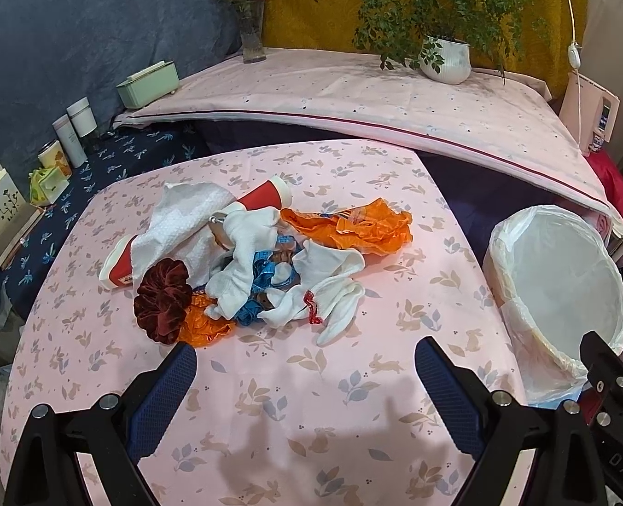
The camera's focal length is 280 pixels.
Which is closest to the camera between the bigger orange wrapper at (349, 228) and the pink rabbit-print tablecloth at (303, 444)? The pink rabbit-print tablecloth
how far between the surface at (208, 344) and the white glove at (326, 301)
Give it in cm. 12.1 cm
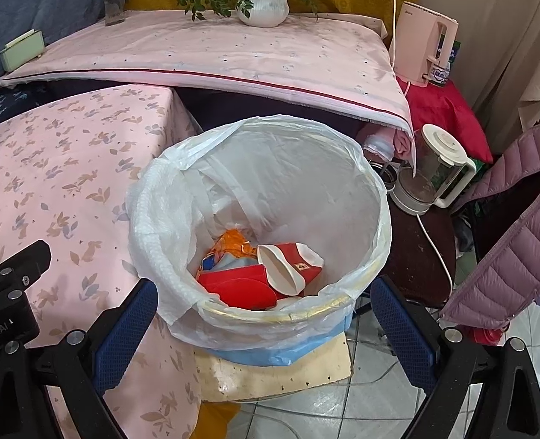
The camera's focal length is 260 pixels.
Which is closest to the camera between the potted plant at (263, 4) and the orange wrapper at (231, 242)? The orange wrapper
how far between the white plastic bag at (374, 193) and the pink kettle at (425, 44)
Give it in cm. 59.5 cm
